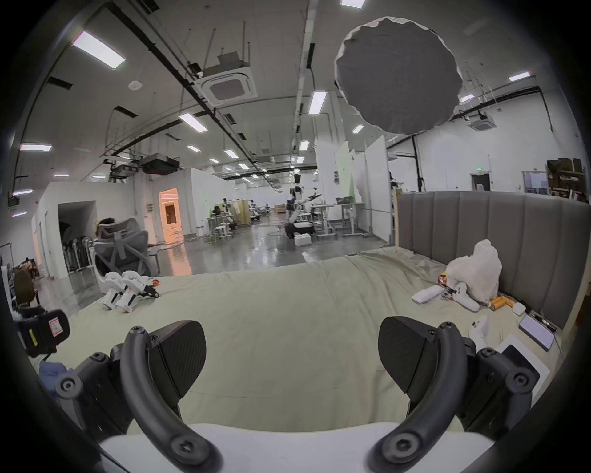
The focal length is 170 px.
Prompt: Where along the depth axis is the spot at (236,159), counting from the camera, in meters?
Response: roughly 7.034m

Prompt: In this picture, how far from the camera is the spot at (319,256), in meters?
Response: roughly 2.721m

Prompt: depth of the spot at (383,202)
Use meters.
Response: roughly 2.689m

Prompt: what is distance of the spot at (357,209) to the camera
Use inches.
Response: roughly 162.3in

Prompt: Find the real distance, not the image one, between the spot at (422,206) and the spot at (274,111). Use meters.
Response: roughly 6.751m

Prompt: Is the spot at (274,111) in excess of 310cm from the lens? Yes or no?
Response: yes

